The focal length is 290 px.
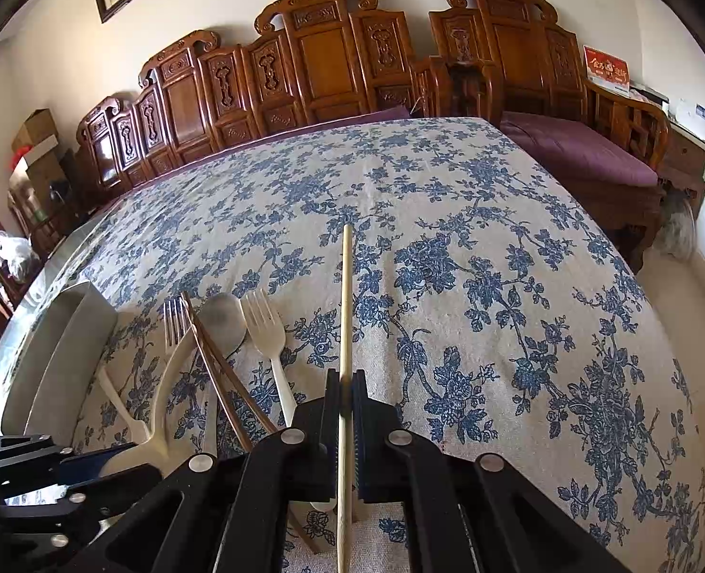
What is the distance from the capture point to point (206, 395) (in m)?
0.173

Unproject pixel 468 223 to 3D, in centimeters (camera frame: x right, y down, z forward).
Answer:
(10.7, -5.9, 25.2)

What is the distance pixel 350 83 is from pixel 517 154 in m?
0.926

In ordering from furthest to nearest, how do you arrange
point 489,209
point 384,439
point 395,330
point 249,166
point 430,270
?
1. point 249,166
2. point 489,209
3. point 430,270
4. point 395,330
5. point 384,439

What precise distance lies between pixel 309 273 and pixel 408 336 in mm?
101

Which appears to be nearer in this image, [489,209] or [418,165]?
[489,209]

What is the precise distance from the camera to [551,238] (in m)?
0.220

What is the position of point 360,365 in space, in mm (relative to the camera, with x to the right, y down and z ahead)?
(5, 47, 172)

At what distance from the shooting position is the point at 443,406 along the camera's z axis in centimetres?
14.4

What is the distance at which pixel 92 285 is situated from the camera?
0.226 m

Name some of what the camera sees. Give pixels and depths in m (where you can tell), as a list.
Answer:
- blue floral cloth (490, 271): 0.205 m
- floor (681, 295)
- purple-cushioned bench (586, 152)
- pale chopstick (346, 319): 0.150 m

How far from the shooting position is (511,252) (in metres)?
0.216

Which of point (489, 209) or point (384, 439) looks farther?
point (489, 209)

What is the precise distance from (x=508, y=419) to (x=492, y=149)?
0.394 m

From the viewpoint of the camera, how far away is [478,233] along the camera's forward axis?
0.239m

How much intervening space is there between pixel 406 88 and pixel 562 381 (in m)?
1.203

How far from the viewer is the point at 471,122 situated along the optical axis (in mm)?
482

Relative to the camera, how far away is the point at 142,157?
3.945 feet
